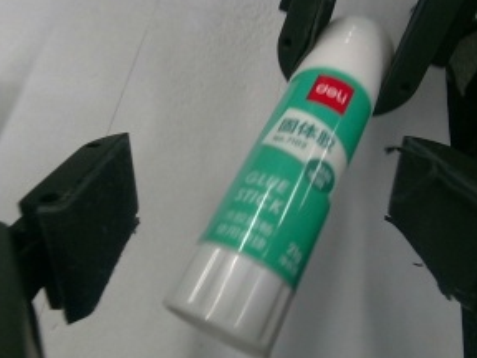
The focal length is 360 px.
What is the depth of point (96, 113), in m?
0.208
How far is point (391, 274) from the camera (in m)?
0.183
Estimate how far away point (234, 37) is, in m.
0.236
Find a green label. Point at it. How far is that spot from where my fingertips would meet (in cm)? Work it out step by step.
Where the fingertips would meet: pixel (272, 211), depth ≈ 11.2 cm
Green label: pixel (287, 181), depth ≈ 8.0 cm
Ahead = object depth - fingertip depth = 8.0 - 11.2 = -3.2 cm
Right of the fingertips ≈ 0.0 cm
Down from the fingertips ≈ -0.9 cm
Distance = sqrt(ahead^2 + right^2 + down^2) = sqrt((-3.2)^2 + 0.0^2 + (-0.9)^2) = 3.3 cm
